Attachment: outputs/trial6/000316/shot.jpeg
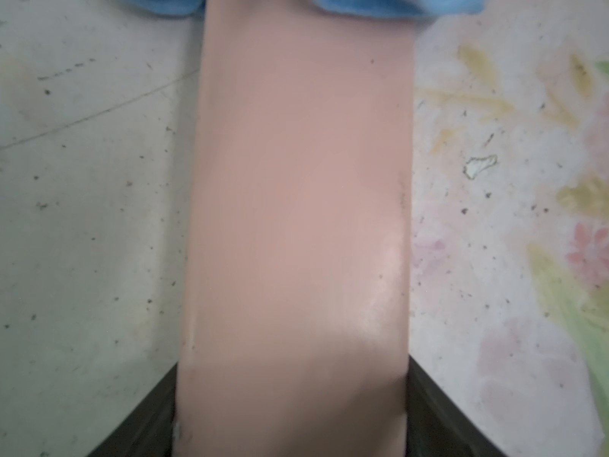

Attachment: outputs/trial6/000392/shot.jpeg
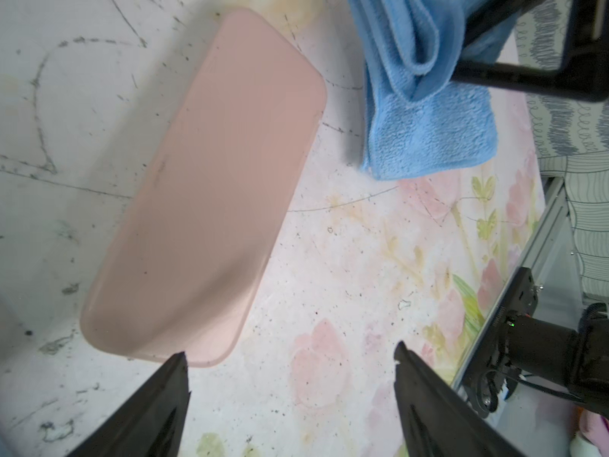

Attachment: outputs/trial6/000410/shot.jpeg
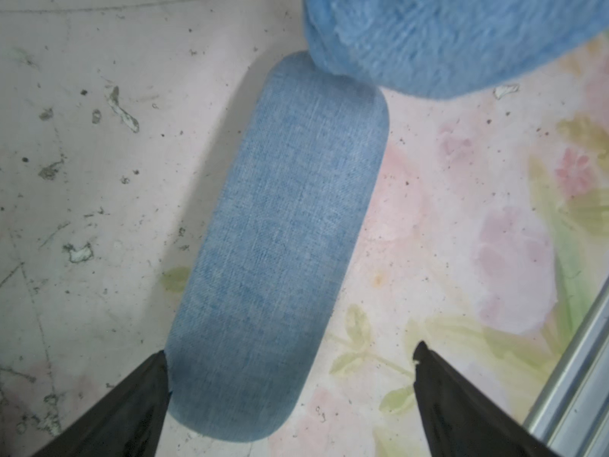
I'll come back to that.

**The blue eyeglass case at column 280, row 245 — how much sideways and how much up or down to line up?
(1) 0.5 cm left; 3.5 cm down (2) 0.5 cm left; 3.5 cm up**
2

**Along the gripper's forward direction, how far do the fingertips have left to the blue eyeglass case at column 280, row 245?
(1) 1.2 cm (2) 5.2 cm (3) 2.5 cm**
3

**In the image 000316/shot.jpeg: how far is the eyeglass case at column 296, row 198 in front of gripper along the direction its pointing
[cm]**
1.7 cm.

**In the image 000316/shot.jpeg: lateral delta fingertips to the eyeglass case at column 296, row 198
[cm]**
0.1 cm right.

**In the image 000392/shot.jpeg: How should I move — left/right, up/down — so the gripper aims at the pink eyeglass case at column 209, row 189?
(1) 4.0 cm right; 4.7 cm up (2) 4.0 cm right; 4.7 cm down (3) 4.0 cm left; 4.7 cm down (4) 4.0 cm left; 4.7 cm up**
4

